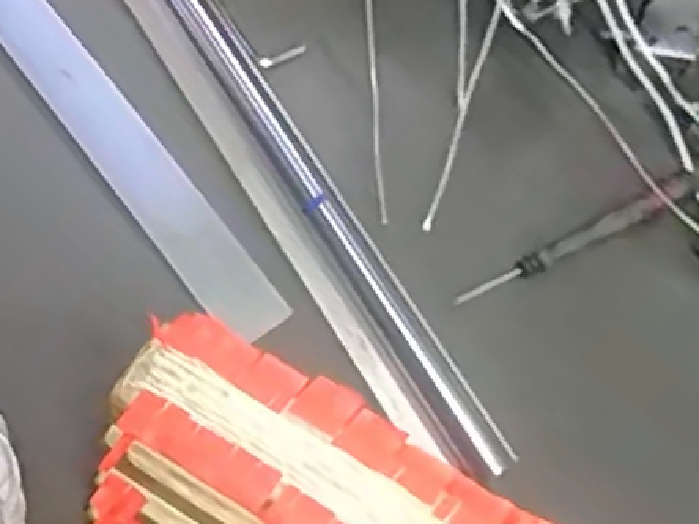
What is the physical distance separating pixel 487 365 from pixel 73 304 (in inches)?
9.01

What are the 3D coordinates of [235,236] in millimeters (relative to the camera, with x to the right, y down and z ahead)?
(-62, -14, 522)

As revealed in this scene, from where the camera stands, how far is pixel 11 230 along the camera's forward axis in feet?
1.689

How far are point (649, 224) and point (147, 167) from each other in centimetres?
26.9

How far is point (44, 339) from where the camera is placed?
495mm

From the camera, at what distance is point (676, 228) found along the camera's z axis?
562 millimetres

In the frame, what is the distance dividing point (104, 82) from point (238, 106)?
0.080 metres

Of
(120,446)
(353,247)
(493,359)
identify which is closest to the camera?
(120,446)

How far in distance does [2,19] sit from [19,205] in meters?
0.115

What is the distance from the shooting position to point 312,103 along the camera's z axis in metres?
0.587

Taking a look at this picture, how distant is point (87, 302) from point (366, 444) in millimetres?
208

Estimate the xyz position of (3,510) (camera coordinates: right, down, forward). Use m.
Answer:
(-0.146, 0.106, 0.385)

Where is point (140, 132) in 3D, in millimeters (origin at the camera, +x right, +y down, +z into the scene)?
(-116, -73, 533)

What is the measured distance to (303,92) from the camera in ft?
1.929

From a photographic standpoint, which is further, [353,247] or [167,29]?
[167,29]

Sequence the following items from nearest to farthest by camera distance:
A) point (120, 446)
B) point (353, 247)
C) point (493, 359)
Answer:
point (120, 446), point (353, 247), point (493, 359)

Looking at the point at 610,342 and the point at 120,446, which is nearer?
the point at 120,446

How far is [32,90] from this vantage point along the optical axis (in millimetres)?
536

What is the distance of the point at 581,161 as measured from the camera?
0.586 metres

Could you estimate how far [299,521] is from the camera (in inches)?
13.82

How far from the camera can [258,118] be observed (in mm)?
525

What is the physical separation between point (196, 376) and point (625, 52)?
0.342 metres
